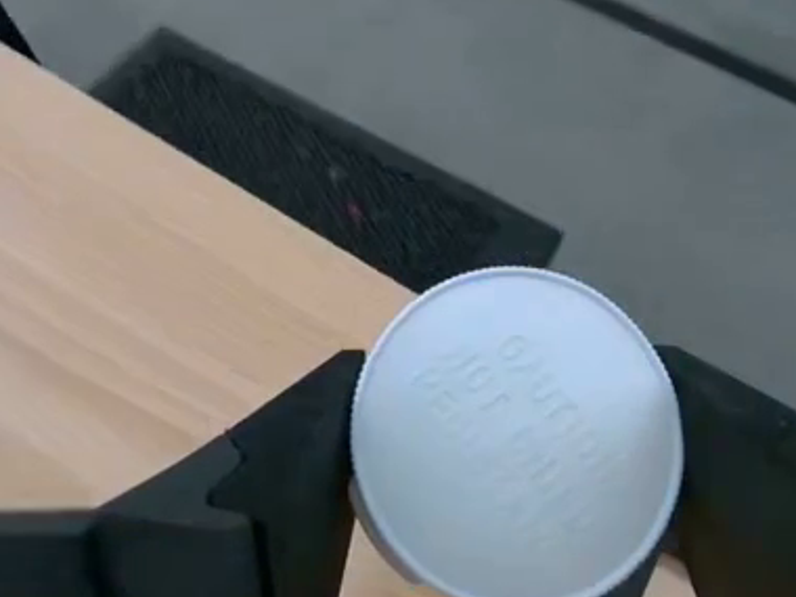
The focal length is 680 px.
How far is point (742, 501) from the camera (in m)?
0.075
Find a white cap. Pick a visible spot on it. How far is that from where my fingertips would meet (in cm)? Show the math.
Where the fingertips would meet: at (501, 379), depth ~ 10.9 cm
White cap: at (518, 436), depth ~ 8.1 cm
Forward = object depth - fingertip depth = 8.1 - 10.9 = -2.8 cm
Right of the fingertips ~ -0.1 cm
Down from the fingertips ~ 0.2 cm
Total distance = sqrt(forward**2 + right**2 + down**2) = sqrt((-2.8)**2 + (-0.1)**2 + 0.2**2) = 2.8 cm
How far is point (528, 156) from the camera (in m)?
1.470
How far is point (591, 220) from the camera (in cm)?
140.1
